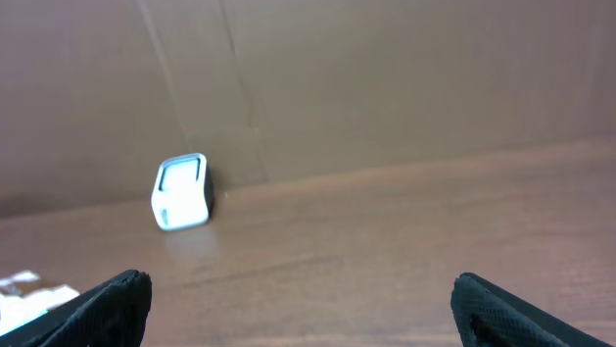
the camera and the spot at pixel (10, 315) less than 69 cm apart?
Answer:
yes
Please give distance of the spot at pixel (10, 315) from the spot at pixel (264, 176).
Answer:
423 mm
